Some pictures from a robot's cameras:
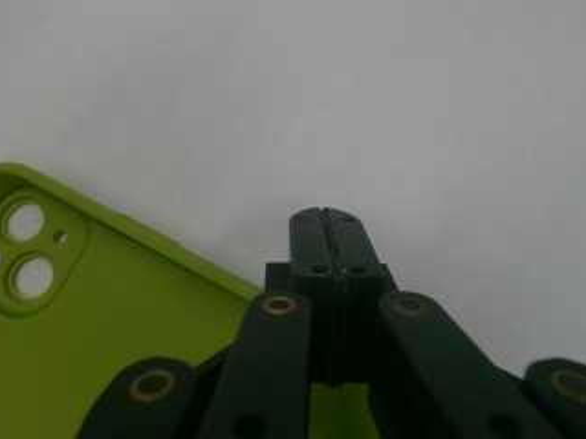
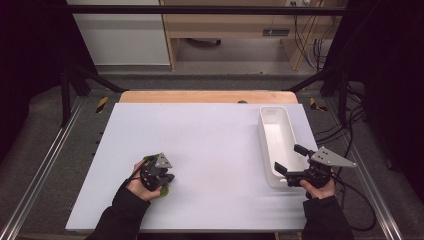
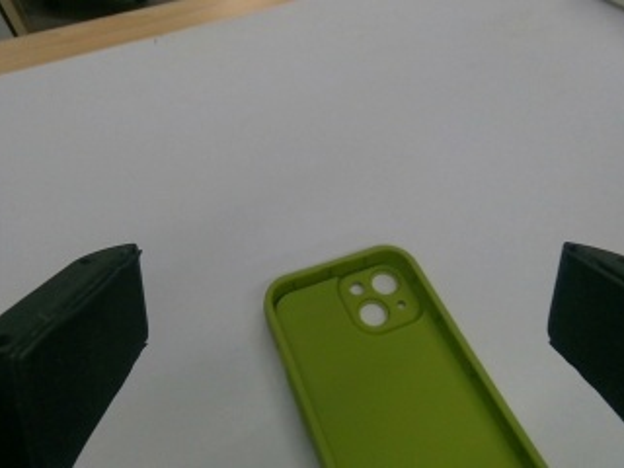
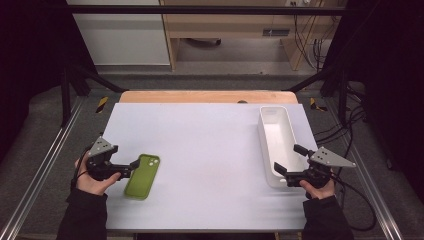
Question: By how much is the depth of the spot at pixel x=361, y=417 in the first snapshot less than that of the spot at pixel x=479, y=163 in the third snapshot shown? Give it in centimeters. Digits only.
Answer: 17.0

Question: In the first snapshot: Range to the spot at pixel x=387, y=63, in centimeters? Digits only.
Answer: 13.4

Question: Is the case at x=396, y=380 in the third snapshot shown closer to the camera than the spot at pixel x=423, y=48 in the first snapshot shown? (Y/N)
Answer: N.

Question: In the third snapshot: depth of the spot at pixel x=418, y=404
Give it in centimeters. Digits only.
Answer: 17.5

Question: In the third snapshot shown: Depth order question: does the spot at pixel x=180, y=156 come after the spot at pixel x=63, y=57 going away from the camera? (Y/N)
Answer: N.

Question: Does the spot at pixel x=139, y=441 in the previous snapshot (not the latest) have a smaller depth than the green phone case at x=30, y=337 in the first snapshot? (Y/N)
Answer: N.

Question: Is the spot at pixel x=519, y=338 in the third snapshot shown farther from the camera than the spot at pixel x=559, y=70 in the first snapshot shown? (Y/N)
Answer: Y.

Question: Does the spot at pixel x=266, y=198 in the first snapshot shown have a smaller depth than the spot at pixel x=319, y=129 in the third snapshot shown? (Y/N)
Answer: Y.

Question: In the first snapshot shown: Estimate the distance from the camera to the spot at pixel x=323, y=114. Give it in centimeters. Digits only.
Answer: 12.9

